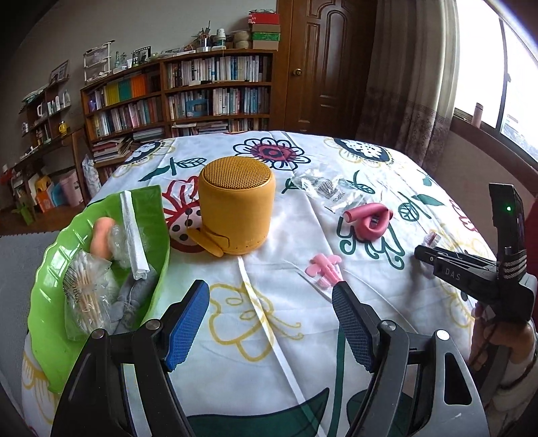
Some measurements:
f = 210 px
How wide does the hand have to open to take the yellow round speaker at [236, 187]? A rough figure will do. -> Looks like 7 cm.
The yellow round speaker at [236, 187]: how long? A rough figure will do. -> 10 cm or so.
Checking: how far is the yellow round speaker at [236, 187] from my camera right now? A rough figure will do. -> About 16 cm from the camera.
